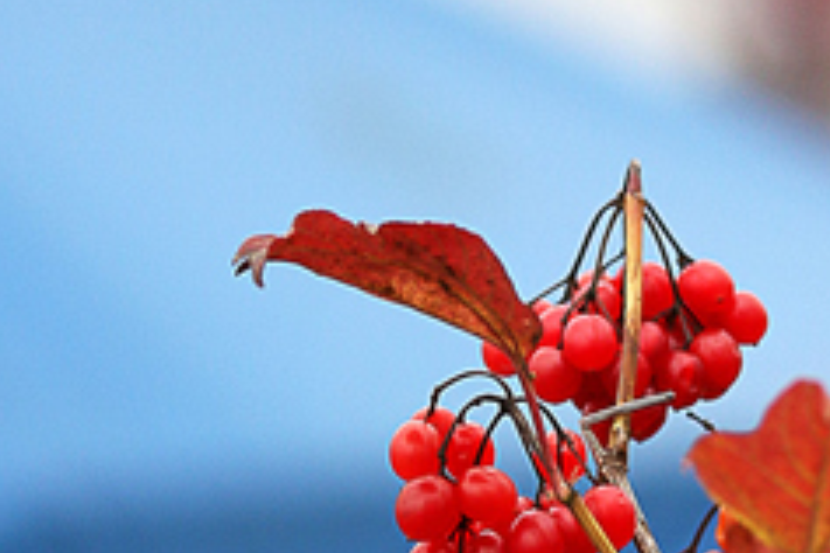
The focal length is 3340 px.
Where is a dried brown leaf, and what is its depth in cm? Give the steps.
Position in the image: (404, 271)
Edge pixels: (246, 239), (534, 313)
Apparent size = √((534 - 246)² + (313 - 239)²) = 297 px
Real size ≈ 6.4 cm
Depth = focal length × real size / apparent size = 3340 × 6.4 / 297 = 72.0 cm
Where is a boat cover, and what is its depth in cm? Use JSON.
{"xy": [96, 540], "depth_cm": 303.3}
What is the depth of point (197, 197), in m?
3.51
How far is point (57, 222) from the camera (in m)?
3.39
